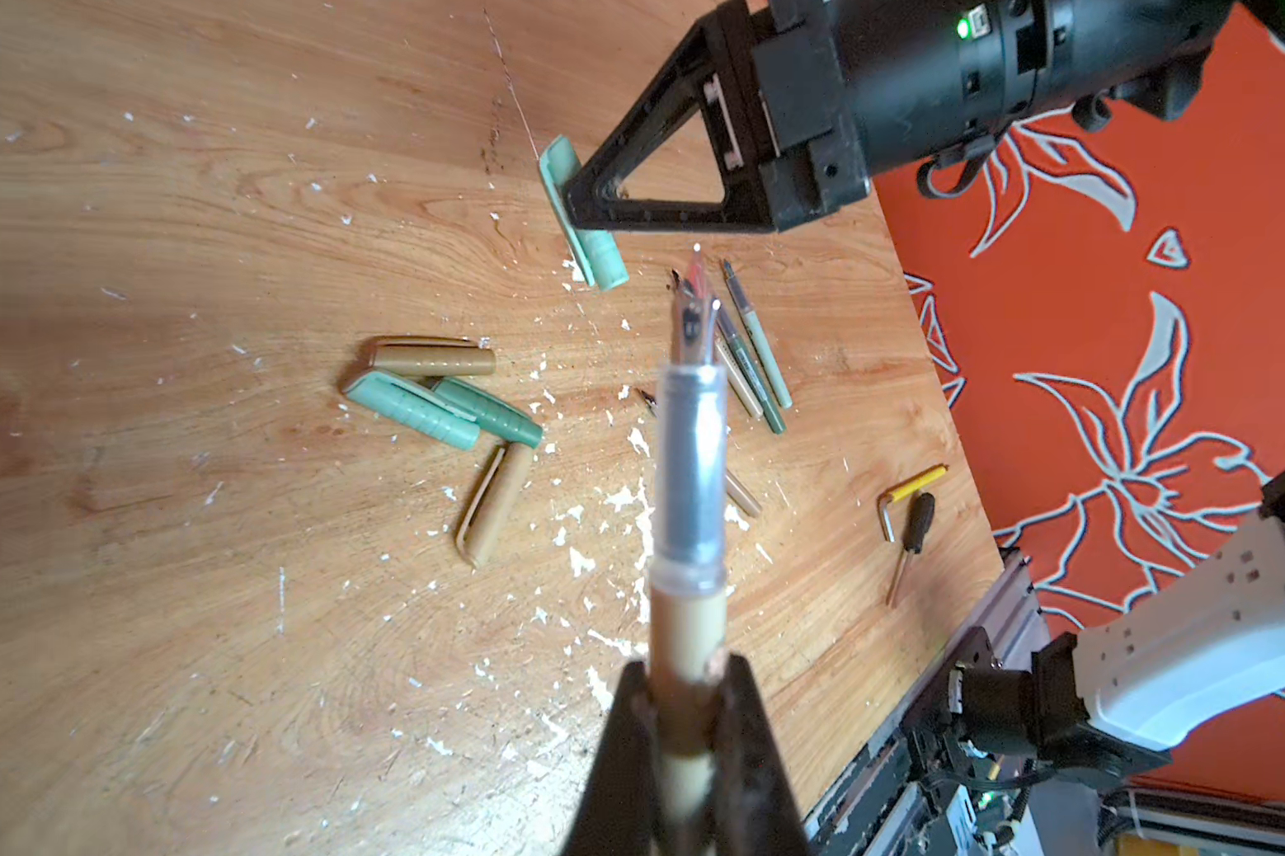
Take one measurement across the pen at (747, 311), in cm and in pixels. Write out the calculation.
Actual size ≈ 12.7 cm
Opposite edges: (724, 259), (789, 408)
Size in pixels = √((789 - 724)² + (408 - 259)²) = 163 px
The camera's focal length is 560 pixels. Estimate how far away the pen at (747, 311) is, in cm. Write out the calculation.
Depth = focal length · actual size / size in pixels = 560 · 12.7 / 163 = 43.6 cm
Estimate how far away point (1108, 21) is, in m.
0.15
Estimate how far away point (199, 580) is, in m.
0.19
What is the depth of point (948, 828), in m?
0.45
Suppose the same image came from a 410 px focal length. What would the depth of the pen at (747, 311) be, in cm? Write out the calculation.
Depth = focal length · actual size / size in pixels = 410 · 12.7 / 163 = 31.9 cm
